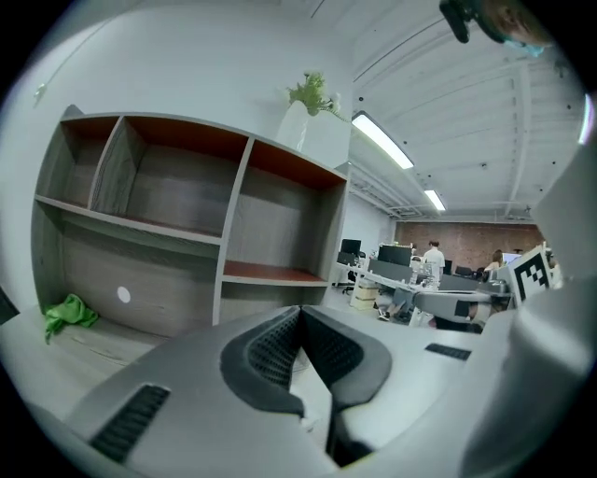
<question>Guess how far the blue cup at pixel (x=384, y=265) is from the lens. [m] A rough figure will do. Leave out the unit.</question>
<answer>no blue cup in view</answer>
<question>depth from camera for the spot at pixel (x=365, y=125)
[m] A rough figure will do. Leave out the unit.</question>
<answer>1.2</answer>
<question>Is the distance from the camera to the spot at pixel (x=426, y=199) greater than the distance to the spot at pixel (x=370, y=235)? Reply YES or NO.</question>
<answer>NO</answer>
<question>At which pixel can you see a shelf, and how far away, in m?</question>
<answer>(x=215, y=230), 0.3 metres</answer>
